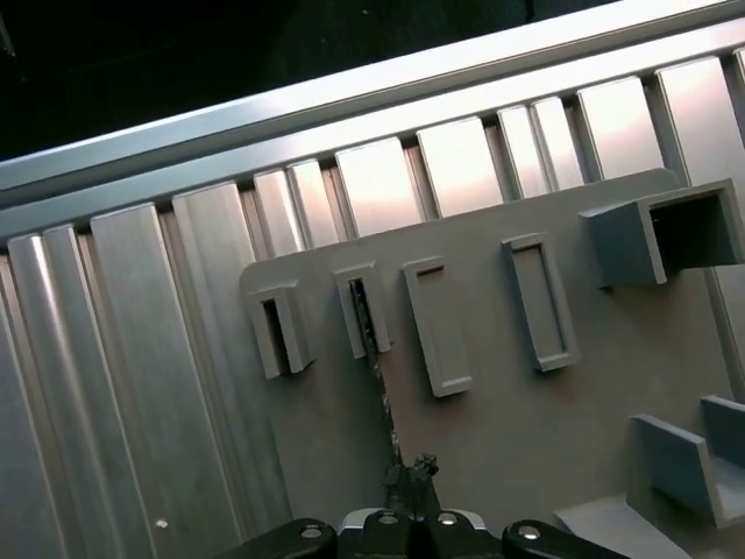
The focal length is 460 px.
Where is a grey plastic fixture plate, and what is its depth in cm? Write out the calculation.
Pixel: (520, 366)
Edges: (256, 354), (724, 364)
Size in pixels = √((724 − 256)² + (364 − 354)²) = 468 px
True size ≈ 21.0 cm
Distance = focal length × true size ÷ size in pixels = 460 × 21.0 ÷ 468 = 20.6 cm
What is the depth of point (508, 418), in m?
0.21
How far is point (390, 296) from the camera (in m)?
0.21
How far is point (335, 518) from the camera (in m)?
0.21
